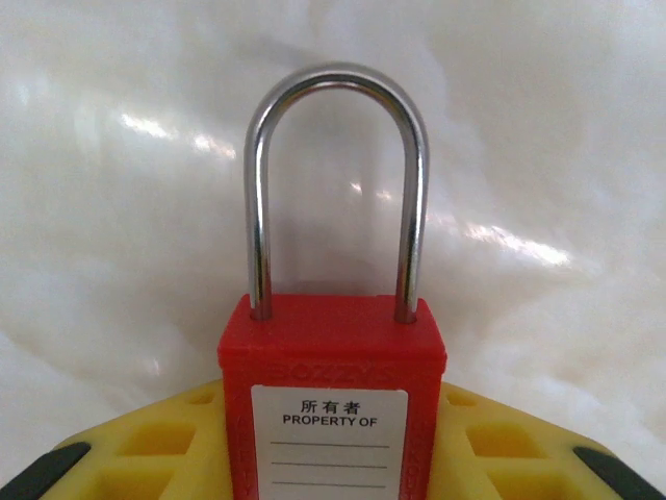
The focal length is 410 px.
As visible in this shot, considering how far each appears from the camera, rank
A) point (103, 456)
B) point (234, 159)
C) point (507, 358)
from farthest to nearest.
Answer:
point (507, 358) → point (234, 159) → point (103, 456)

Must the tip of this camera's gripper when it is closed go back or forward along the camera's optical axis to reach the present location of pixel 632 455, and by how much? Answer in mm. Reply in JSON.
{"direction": "forward", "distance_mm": 23}

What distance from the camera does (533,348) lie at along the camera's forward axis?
0.103m

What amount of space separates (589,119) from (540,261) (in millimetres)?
33

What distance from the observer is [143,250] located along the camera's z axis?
8.7 cm

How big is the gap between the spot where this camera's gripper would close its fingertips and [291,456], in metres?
0.019

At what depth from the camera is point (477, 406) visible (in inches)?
3.07

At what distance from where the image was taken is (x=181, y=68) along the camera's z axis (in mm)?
77

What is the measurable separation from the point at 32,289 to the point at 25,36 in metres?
0.050

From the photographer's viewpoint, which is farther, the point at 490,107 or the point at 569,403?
the point at 569,403

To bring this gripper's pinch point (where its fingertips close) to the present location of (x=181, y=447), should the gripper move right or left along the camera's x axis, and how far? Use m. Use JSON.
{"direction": "left", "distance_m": 0.027}

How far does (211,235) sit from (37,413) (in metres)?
0.061

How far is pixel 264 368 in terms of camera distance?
7.0cm

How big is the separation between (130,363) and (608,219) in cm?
11.6

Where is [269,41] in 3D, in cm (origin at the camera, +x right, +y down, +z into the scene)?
(-1.1, -4.0, 7.7)

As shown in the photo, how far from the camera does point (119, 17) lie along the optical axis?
73mm

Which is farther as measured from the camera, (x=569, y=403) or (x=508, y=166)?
(x=569, y=403)

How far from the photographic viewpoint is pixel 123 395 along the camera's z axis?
0.097m

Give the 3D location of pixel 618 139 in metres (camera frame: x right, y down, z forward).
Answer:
(0.064, -0.025, 0.088)

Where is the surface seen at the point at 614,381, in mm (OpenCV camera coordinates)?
(77, 34, 108)

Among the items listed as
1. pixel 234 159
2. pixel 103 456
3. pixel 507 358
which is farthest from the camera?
pixel 507 358

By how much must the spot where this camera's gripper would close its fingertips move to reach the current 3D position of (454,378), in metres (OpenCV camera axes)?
(0.032, -0.003, 0.010)

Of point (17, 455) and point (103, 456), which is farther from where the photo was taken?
point (17, 455)

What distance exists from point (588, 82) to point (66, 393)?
13.5 centimetres

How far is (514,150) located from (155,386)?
0.098 metres

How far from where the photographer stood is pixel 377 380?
0.070 m

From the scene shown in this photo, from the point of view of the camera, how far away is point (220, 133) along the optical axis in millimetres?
81
